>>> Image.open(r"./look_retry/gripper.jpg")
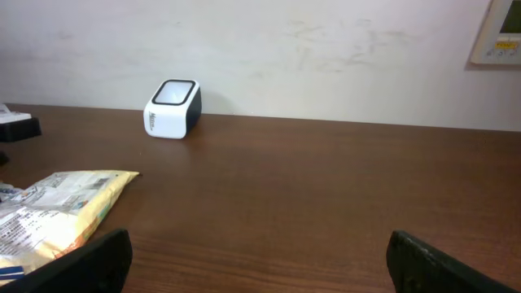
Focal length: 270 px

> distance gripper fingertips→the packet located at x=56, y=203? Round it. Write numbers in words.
Thirty-three centimetres
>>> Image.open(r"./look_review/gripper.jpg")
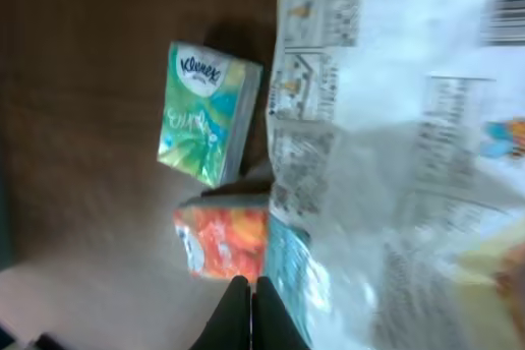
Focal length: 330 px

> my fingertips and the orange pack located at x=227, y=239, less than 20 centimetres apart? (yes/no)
Yes
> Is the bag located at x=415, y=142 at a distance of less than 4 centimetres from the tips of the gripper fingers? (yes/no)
No
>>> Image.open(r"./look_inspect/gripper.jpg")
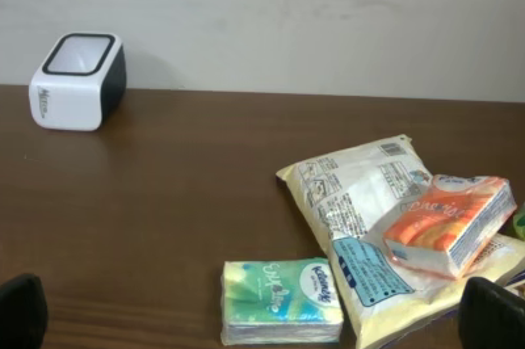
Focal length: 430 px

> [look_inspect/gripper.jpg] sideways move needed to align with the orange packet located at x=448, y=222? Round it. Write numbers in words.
Twelve centimetres to the right
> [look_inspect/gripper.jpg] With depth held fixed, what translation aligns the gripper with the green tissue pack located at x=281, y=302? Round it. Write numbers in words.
Two centimetres to the right; thirteen centimetres down
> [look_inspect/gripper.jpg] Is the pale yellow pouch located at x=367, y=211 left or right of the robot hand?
Right
